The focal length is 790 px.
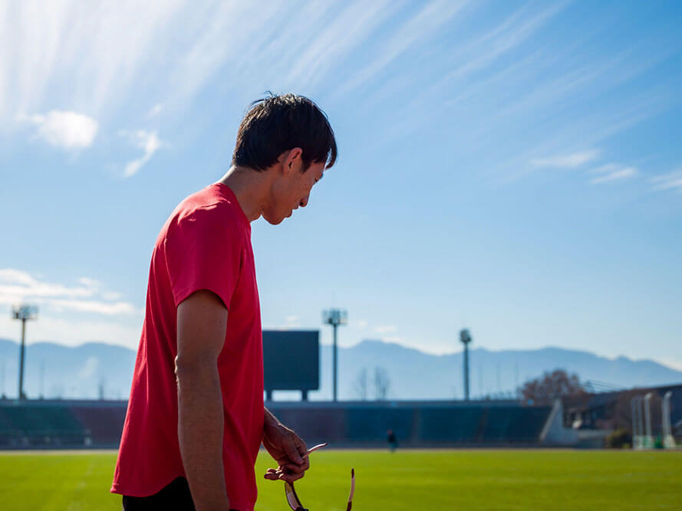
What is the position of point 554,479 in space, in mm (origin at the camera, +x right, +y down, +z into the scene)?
(5199, 5461, 19119)

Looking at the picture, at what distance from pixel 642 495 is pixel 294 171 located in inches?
549

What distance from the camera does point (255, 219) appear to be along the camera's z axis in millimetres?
2404

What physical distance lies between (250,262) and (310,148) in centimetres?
44

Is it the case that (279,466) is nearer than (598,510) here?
Yes

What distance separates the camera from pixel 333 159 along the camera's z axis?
2.56 m

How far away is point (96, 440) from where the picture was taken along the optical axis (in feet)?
226

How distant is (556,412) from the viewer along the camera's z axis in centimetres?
6961

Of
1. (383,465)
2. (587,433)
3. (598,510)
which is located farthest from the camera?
(587,433)

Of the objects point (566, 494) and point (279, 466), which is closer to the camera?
point (279, 466)

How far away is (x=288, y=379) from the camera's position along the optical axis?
69.5 meters

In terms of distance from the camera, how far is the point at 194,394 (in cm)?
193

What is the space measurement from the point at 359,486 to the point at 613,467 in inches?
423

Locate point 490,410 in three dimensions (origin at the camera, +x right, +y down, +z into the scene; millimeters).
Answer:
(14359, 14875, 75335)

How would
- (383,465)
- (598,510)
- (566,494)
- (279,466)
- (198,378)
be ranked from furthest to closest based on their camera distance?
(383,465) → (566,494) → (598,510) → (279,466) → (198,378)

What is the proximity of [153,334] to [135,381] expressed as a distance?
0.17 metres

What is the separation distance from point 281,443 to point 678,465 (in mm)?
26708

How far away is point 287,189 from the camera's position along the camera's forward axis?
2.41m

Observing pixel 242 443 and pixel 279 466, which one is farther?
pixel 279 466

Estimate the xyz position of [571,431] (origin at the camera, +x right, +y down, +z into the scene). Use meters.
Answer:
(19.32, 14.76, 65.61)

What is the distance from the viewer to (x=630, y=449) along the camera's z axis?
169 feet

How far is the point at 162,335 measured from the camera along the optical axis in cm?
217

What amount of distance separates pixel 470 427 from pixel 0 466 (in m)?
52.0
